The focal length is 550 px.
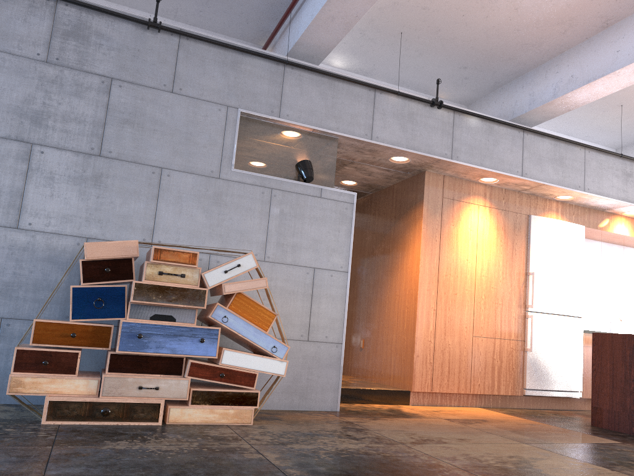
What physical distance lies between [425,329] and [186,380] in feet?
10.2

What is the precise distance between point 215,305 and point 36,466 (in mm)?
1746

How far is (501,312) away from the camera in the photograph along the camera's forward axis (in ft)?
22.1

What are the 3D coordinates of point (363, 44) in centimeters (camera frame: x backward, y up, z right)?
(-619, 232, 26)

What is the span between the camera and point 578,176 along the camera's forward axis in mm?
6846

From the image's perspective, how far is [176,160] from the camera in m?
4.85

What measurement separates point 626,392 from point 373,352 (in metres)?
2.93

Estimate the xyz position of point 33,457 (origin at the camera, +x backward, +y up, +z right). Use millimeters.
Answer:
(-2713, -1027, -1516)

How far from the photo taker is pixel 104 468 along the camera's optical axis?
8.60 feet

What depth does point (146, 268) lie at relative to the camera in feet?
12.9

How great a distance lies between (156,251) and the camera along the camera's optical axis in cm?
394

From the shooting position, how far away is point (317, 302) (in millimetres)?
5248

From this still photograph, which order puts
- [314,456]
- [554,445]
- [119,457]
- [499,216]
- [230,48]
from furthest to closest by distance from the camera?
[499,216] > [230,48] > [554,445] > [314,456] > [119,457]

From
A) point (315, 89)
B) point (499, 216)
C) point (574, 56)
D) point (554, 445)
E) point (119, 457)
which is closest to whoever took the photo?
point (119, 457)

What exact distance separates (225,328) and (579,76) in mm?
4453

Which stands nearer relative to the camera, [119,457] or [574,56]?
[119,457]

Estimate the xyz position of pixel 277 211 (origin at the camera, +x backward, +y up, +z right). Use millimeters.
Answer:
(-5181, 362, -592)

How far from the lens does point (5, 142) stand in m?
4.32

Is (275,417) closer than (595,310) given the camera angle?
Yes

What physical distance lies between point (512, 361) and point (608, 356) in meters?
1.31

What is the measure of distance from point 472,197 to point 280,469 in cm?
468

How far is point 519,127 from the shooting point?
21.0ft
